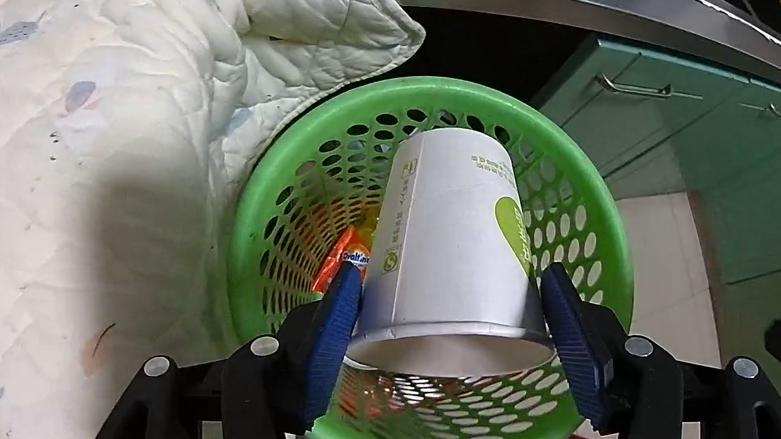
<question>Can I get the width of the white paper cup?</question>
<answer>Roughly 51 mm.</answer>
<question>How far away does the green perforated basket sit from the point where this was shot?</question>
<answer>Roughly 285 mm.</answer>
